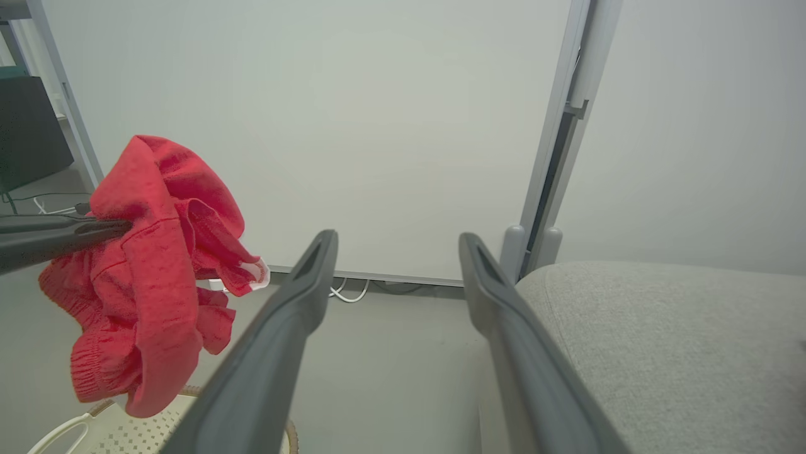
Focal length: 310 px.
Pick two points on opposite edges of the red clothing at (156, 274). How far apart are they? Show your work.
True size ≈ 16.5 cm
Edges: (78, 396), (218, 178)
Size in pixels = √((218 - 78)² + (396 - 178)²) = 259 px
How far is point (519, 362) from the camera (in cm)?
6.3
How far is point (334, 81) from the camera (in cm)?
55.6
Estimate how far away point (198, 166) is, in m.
0.233
